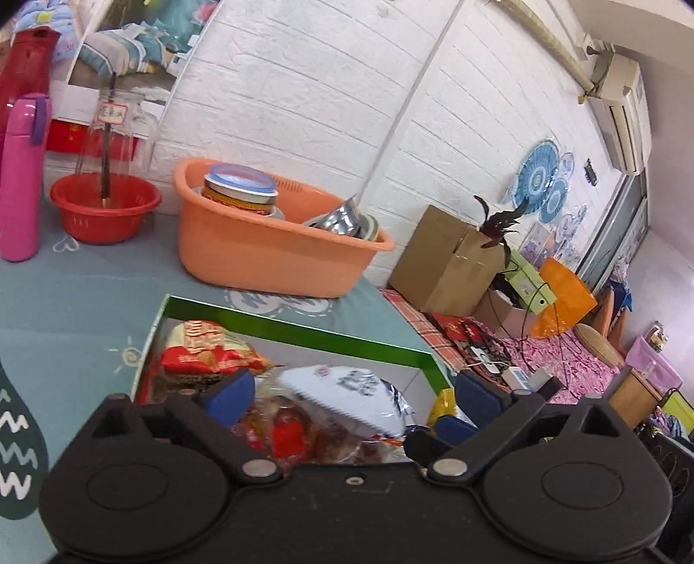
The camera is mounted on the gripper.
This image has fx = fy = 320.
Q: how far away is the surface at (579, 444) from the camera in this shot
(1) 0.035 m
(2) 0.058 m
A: 2
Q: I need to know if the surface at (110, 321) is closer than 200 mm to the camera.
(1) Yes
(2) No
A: 2
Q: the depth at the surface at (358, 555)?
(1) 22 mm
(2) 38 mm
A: 2
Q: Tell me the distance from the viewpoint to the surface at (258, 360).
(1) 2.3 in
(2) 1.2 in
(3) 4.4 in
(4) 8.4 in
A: 4
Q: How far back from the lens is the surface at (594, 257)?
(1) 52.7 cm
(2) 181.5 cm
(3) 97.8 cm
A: 2
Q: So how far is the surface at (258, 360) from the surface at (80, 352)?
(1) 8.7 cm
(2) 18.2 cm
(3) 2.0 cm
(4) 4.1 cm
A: 2
